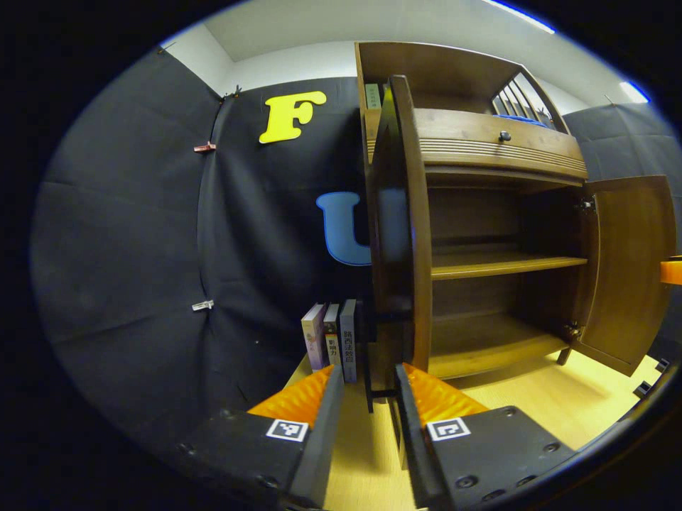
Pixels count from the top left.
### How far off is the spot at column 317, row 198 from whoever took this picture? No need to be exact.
33 inches

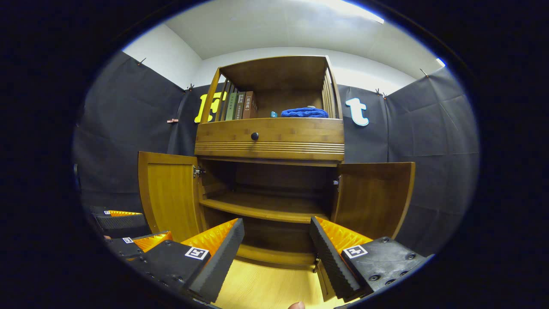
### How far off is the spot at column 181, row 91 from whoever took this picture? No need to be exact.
37 inches

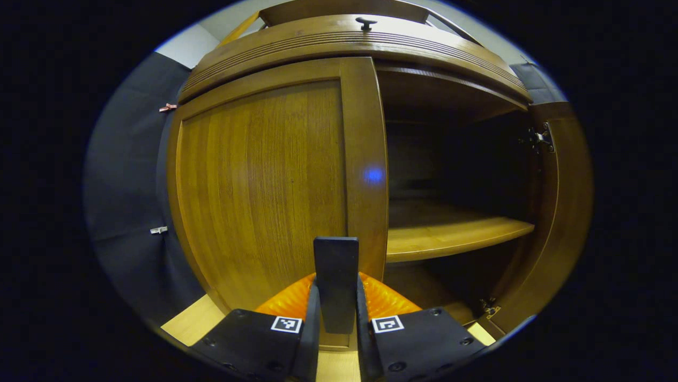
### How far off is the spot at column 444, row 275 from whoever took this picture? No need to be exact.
16 inches

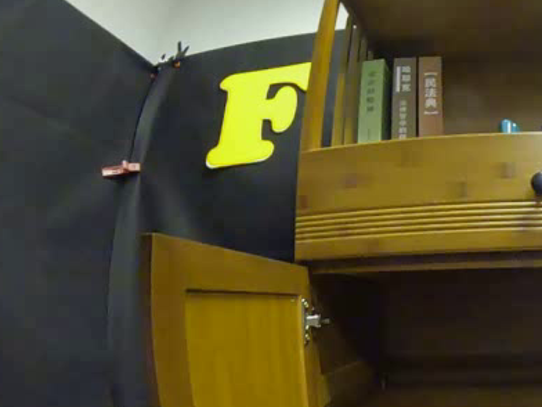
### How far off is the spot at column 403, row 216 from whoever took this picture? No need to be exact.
19 inches

